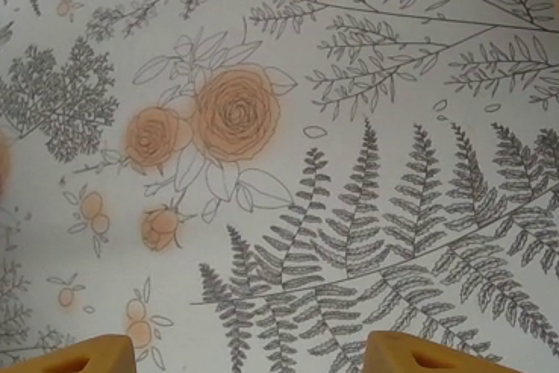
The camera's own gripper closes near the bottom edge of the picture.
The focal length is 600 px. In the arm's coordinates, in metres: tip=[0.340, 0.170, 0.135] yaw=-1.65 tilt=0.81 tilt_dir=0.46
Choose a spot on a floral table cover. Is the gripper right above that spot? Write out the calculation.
Floral table cover: at (281, 126)
Where the gripper would land: (423, 317)
Error right in the picture ≈ -0.049 m
Error up in the picture ≈ 0.070 m
Picture right, in the arm's axes = (cos(yaw), sin(yaw)) = (cos(-1.65), sin(-1.65)) = (-0.079, -0.997)
Picture up, in the arm's axes = (-sin(yaw), cos(yaw)) = (0.997, -0.079)
Move = error right * picture right + error up * picture up = -0.049 * (-0.079, -0.997) + 0.070 * (0.997, -0.079) = (0.074, 0.043) m
New position = tip + move = (0.340, 0.170) + (0.074, 0.043) = (0.414, 0.213) m
Distance to move = sqrt(0.074^2 + 0.043^2) = 0.086 m
Lined up (within 0.02 m)? 0.086 >= 0.02, so no
